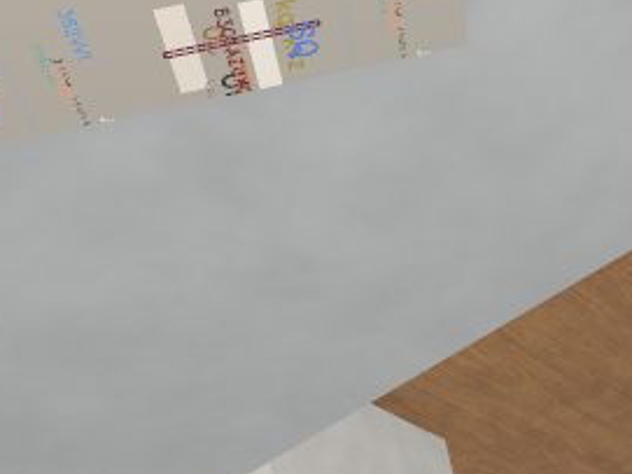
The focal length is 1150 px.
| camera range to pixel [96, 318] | 633 mm |
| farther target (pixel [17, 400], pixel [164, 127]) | pixel [17, 400] |
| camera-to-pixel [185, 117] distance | 529 mm |
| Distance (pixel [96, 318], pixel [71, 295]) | 25 mm |
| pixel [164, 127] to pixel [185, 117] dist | 11 mm |
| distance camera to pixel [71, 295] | 614 mm |
